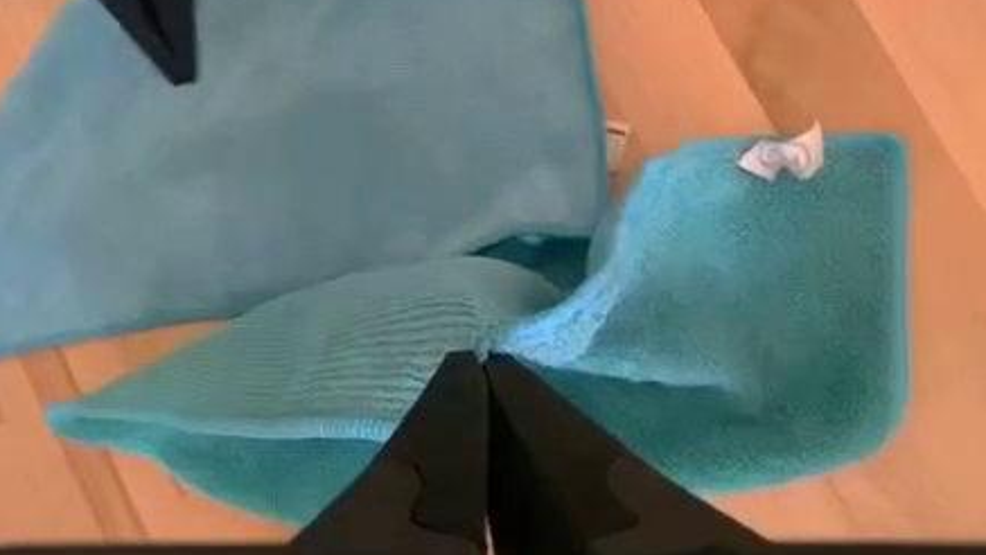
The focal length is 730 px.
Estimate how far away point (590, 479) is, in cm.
6.7
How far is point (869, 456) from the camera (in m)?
0.27
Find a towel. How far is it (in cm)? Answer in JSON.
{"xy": [377, 141], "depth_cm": 31.7}
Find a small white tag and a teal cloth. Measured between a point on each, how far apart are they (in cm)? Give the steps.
Small white tag: pixel (795, 154), depth ≈ 27.1 cm
Teal cloth: pixel (766, 344), depth ≈ 26.4 cm
Offset in the image plane ≈ 7.2 cm
Depth offset = 27.1 − 26.4 = 0.7 cm
Distance = √(offset in the image plane² + depth offset²) = √(7.2² + 0.7²) = 7.2 cm
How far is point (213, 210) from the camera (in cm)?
33.5
